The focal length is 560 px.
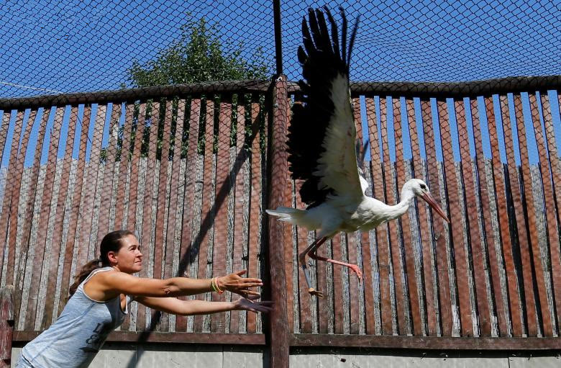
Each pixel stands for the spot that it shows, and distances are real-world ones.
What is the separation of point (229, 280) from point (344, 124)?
191 centimetres

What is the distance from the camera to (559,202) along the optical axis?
5.08 meters

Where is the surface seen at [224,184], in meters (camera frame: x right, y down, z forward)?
(-0.54, 0.01, 5.43)

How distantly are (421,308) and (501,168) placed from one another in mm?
1529

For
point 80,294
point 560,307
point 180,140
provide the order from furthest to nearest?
point 180,140 > point 560,307 > point 80,294

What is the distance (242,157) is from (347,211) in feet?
4.38

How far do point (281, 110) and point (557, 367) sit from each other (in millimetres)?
3309

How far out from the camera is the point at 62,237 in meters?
5.54

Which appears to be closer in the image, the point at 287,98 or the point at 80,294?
the point at 80,294

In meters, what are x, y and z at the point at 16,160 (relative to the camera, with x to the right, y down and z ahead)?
(-2.81, -0.25, 5.93)

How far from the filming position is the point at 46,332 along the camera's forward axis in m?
2.97

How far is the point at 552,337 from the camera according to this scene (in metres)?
4.71

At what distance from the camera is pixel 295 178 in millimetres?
4785

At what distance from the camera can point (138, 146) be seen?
5680 millimetres

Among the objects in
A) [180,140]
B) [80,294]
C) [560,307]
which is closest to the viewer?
[80,294]

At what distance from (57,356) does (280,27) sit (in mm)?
3186

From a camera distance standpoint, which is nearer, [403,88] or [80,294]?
[80,294]

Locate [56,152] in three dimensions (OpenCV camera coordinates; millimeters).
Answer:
(-2357, -333, 5871)

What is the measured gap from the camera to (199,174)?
5.56 meters

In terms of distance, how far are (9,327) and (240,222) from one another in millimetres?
2133

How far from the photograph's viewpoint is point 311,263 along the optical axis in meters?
5.24

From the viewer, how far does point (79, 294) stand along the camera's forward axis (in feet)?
9.71

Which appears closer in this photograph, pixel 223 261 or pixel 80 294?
pixel 80 294
